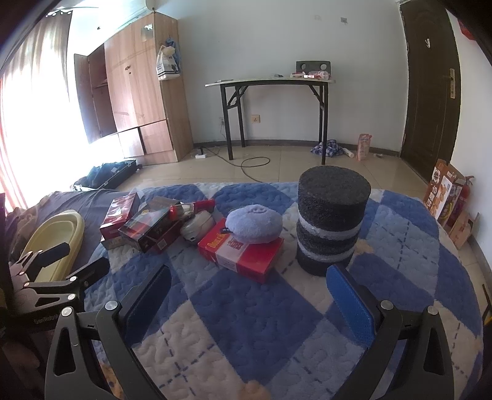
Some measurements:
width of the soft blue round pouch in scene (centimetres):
5.9
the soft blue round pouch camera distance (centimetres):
18.4
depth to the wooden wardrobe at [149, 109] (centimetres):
146.7
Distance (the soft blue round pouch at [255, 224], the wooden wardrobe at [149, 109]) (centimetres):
186.3
